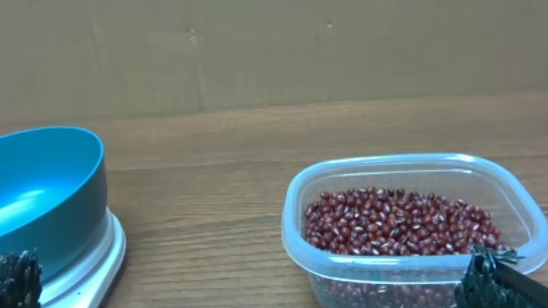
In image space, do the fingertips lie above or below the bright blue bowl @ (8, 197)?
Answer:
below
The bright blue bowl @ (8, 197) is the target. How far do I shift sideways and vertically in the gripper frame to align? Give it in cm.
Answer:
22.8 to the left, 16.2 down
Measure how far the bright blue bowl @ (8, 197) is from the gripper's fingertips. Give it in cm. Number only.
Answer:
38.0
